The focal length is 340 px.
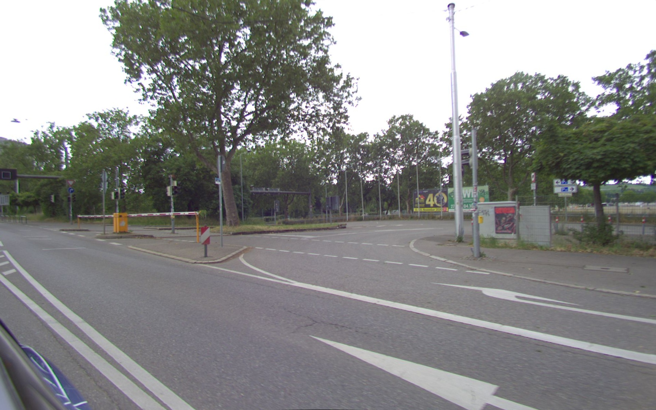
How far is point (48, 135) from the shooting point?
50.6 meters

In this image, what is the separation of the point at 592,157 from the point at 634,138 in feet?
3.48

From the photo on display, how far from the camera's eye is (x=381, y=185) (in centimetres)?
4958

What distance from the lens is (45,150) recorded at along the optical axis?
52015 millimetres

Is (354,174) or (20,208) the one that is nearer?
(354,174)

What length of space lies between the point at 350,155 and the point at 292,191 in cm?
1192

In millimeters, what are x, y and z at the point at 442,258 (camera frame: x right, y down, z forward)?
(3286, 1454, 9377)

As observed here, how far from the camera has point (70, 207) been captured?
40519 millimetres

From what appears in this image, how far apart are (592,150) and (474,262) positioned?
4.05 metres

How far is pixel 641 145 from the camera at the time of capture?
8.30 meters

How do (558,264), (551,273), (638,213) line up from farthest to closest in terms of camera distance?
1. (638,213)
2. (558,264)
3. (551,273)

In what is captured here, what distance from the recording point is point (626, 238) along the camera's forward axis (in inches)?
369

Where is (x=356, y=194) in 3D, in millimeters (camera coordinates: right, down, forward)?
(5389, -1390, 54400)

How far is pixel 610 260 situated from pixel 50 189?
180 ft

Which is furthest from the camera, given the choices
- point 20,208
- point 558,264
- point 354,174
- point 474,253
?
point 20,208

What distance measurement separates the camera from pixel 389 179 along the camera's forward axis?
158 ft

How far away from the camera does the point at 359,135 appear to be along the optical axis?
50.2m

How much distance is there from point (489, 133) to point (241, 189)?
26.7 m

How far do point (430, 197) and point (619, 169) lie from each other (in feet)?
116

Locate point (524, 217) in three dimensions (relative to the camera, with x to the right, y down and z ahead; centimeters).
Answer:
(659, 43, 1115)

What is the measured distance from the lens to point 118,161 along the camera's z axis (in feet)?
131

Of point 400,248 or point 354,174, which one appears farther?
point 354,174

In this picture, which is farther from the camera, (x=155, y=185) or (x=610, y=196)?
(x=155, y=185)
